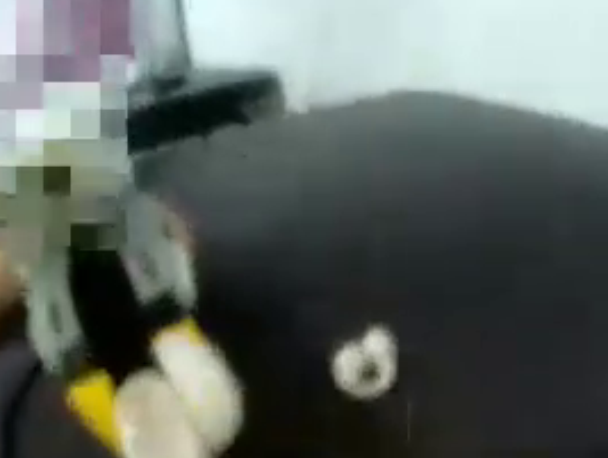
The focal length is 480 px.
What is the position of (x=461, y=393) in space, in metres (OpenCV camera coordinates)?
(0.067, 0.072, 0.192)

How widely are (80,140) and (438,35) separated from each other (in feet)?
2.203

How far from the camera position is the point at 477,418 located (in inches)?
7.01

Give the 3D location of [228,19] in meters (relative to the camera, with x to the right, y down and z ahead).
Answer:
(-0.320, -0.804, 1.734)

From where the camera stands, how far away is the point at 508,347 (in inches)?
8.30

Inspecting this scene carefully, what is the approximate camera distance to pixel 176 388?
0.168m

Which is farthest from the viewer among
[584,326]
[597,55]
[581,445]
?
[597,55]

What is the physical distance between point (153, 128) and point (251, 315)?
4.004 ft

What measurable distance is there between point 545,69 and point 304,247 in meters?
0.447

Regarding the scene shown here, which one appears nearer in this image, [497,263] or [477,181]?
[497,263]

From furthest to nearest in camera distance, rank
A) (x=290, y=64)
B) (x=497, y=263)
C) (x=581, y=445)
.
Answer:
(x=290, y=64) > (x=497, y=263) > (x=581, y=445)

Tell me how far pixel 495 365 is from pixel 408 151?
342 millimetres

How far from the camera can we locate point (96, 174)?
0.228m

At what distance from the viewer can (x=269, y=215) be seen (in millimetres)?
411

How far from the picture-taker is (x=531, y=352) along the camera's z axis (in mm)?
205

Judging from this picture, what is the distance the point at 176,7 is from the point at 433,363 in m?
2.338

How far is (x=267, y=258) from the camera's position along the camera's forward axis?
343mm

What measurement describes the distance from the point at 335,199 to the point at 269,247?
0.091m

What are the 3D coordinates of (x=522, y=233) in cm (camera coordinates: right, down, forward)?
(15.0, 0.2, 30.8)

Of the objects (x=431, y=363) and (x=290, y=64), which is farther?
(x=290, y=64)

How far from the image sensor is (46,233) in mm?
232

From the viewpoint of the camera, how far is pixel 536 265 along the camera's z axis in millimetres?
269
